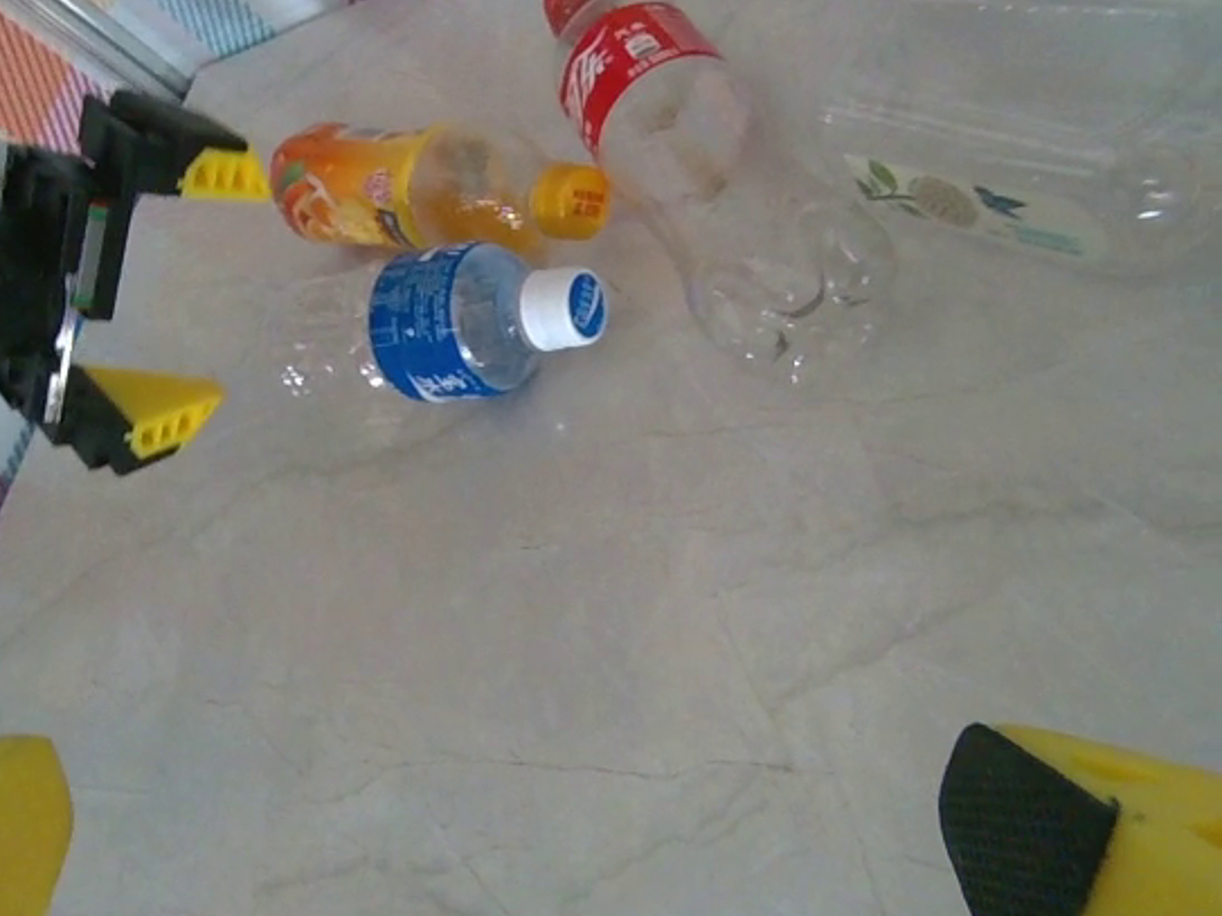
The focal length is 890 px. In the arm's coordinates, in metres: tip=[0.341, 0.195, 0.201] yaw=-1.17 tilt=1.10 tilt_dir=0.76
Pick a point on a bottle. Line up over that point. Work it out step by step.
Bottle: at (784, 262)
Where the gripper would land: (929, 881)
Error right in the image ≈ 0.011 m (measured parallel to the ground, though from here the point appears left of the landing spot)
Error up in the image ≈ 0.164 m
Image right, in the arm's axes = (cos(yaw), sin(yaw)) = (cos(-1.17), sin(-1.17)) = (0.390, -0.921)
Image up, in the arm's axes = (-sin(yaw), cos(yaw)) = (0.921, 0.390)
Move = error right · image right + error up · image up = 0.011 · (0.390, -0.921) + 0.164 · (0.921, 0.390) = (0.155, 0.054) m
Target = tip + move = (0.341, 0.195) + (0.155, 0.054) = (0.496, 0.249) m
Length of the move = √(0.155² + 0.054²) = 0.164 m
Already lined up (within 0.02 m)? 0.164 ≥ 0.02, so no
